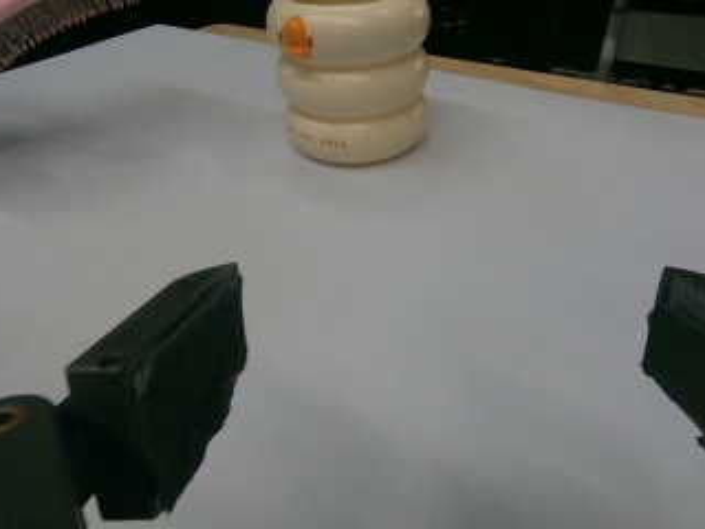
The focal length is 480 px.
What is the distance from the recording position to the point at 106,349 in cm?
6.7

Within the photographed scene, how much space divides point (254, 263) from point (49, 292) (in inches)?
4.06

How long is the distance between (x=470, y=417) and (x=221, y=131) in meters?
0.304

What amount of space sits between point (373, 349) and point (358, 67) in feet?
0.556

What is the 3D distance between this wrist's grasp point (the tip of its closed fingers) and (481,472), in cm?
8.6

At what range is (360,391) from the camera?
0.192 metres

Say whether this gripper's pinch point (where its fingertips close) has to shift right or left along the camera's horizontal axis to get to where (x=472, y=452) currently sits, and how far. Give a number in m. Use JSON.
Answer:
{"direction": "right", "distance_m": 0.024}

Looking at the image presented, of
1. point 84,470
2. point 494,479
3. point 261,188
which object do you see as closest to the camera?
point 84,470

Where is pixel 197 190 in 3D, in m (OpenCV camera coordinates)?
(-0.100, -0.048, 0.320)

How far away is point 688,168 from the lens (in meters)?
0.290

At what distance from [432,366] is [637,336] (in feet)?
0.296

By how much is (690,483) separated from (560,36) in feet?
5.880

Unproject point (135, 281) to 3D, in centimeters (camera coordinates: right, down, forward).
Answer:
(-11.1, 0.9, 25.7)

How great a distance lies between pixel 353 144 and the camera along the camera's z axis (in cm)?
30.9

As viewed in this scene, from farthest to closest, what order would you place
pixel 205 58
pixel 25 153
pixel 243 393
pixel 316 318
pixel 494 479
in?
pixel 205 58 → pixel 25 153 → pixel 316 318 → pixel 243 393 → pixel 494 479

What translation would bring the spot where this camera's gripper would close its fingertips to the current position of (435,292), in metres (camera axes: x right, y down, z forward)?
(0.021, 0.007, 0.118)

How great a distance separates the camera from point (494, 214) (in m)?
0.272

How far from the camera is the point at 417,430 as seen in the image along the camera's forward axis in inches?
6.92

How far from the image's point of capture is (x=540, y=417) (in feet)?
0.570

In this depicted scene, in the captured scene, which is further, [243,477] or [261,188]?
[261,188]

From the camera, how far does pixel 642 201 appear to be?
0.880ft

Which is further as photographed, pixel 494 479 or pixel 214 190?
pixel 214 190

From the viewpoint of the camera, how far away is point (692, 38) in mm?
1345

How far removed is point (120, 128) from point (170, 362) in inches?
15.52

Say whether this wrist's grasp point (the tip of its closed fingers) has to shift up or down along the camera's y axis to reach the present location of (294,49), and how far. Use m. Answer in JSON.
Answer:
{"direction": "up", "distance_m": 0.129}

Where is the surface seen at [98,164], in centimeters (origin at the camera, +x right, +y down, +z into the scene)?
(-18.2, -7.2, 36.0)

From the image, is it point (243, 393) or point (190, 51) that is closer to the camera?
point (243, 393)
